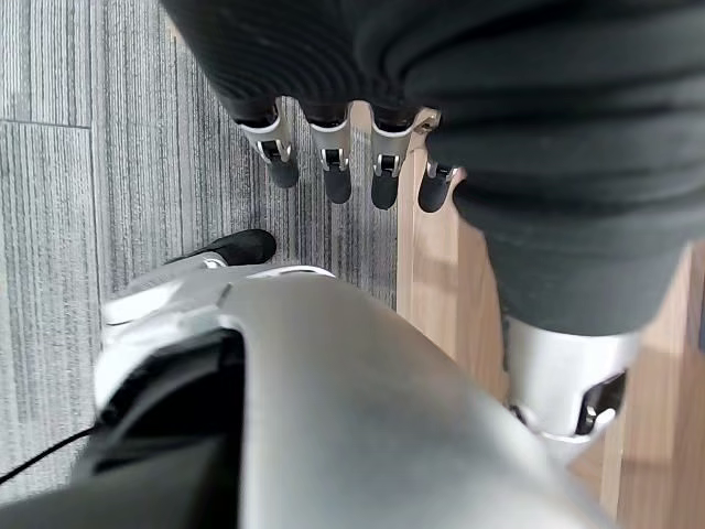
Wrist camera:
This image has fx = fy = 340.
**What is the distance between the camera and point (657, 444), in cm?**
Roughly 36.2cm.

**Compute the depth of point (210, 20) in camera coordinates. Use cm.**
Roughly 6.1cm.

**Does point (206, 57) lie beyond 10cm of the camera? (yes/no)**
No.

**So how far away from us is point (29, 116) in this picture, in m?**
Roughly 0.488m.

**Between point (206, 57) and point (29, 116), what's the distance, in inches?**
Roughly 25.0in.

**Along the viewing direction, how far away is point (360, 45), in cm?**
Roughly 5.9cm.

